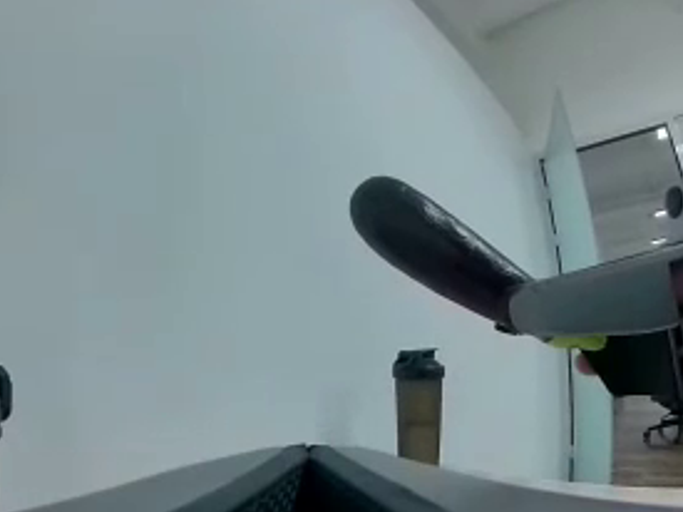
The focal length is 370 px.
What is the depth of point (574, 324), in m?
0.150
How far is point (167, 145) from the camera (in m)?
0.550
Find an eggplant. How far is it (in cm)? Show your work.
Position in the image: (435, 244)
Endpoints: (419, 281), (459, 221)
Size in pixels = sqrt((459 - 419)^2 + (281 - 221)^2) = 72 px
Actual size: about 3.8 cm
Depth = focal length * actual size / size in pixels = 370 * 3.8 / 72 = 19.5 cm
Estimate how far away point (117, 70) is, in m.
0.505
